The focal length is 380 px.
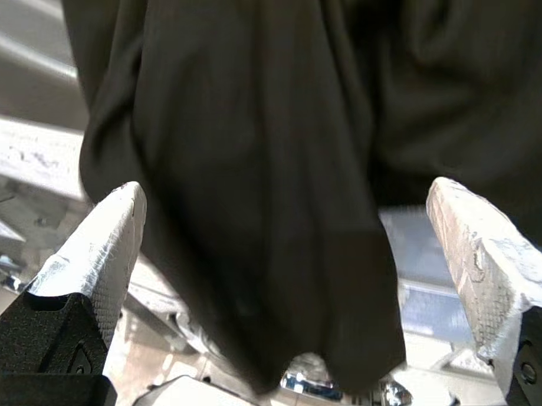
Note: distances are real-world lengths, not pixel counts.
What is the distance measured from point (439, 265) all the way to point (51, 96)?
0.771 feet

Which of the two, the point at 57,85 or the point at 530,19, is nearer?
the point at 530,19

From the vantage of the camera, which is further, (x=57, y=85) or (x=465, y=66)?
(x=57, y=85)

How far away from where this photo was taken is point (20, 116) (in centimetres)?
22.3

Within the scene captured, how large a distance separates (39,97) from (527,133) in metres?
0.23

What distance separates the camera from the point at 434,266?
229 millimetres

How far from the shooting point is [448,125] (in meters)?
0.14

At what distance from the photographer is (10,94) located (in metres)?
0.21

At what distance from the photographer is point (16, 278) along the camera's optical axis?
91.2cm

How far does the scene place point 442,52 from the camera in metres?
0.13

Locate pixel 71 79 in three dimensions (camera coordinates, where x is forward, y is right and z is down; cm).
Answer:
(18.2, -9.7, -6.0)

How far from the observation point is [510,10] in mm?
123

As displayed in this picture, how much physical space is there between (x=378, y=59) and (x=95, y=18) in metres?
0.12

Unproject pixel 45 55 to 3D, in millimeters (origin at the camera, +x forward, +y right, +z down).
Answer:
(180, -109, -71)

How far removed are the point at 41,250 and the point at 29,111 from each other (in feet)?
1.56

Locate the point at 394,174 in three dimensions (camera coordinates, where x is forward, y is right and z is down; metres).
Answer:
(0.151, 0.048, -0.011)

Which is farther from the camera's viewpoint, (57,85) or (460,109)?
(57,85)

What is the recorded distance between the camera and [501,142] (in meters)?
0.14

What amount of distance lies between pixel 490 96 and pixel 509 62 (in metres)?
0.01

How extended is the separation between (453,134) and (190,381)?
132.6 cm

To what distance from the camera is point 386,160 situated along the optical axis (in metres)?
0.15
